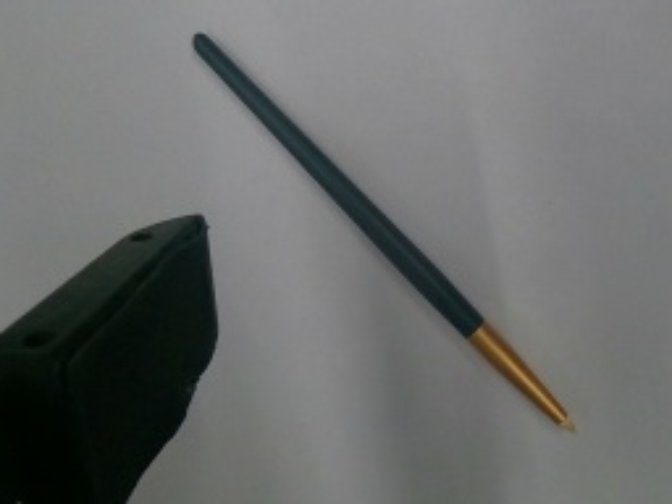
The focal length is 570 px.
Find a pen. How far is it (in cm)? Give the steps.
Location: (379, 227)
Edges: (195, 35), (570, 428)
Size in the image = sqrt((570 - 195)^2 + (428 - 35)^2) = 543 px
True size: about 15.2 cm
Distance from the camera = focal length * true size / size in the image = 570 * 15.2 / 543 = 16.0 cm
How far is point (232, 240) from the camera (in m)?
0.160
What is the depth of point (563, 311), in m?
0.163
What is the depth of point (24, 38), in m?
0.156
